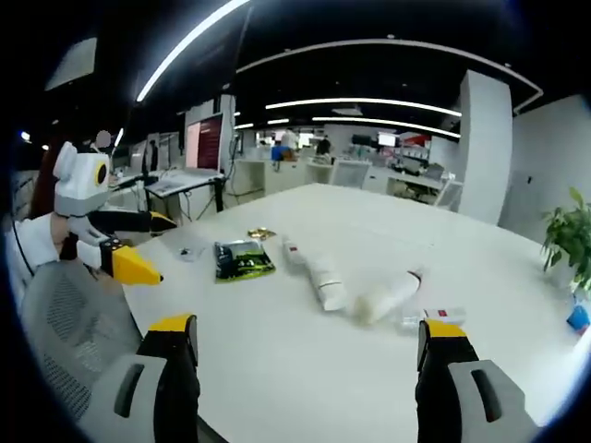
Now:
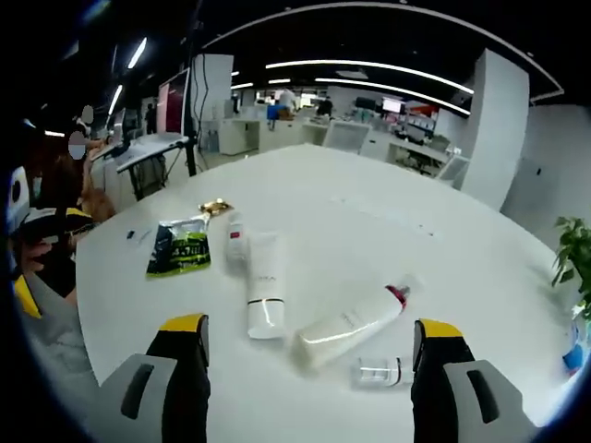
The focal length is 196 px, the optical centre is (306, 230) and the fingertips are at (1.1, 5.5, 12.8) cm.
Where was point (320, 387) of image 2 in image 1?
[375, 334]
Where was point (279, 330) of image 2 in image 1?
[345, 300]
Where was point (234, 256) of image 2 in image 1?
[297, 262]
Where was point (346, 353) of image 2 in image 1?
[389, 313]
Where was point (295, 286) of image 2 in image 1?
[343, 280]
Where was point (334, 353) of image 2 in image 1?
[383, 311]
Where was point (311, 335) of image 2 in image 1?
[368, 296]
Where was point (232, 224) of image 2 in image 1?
[286, 243]
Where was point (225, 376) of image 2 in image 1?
[310, 337]
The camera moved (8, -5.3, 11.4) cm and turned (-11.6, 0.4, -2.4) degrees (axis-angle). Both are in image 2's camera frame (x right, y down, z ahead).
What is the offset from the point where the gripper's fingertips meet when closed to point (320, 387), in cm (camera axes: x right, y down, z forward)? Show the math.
Same point in image 1: (375, 334)
Lens distortion: too large to triangulate
Depth by eye ≈ 14.7 cm
Right of the camera ≈ 1.4 cm
Down from the camera ≈ 15.5 cm
From the fingertips = (right, down, depth) - fingertips = (1.4, 15.5, 14.7) - (1.1, 5.5, 12.8) = (0.3, 10.0, 1.9) cm
Between the fingers? no
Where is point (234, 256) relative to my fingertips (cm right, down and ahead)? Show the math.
Same point in image 1: (297, 262)
Lens distortion: too large to triangulate
Depth by eye ≈ 25.7 cm
Right of the camera ≈ -10.0 cm
Down from the camera ≈ 3.5 cm
From the fingertips = (right, down, depth) - fingertips = (-10.0, 3.5, 25.7) - (1.1, 5.5, 12.8) = (-11.1, -2.0, 12.9) cm
Between the fingers? no
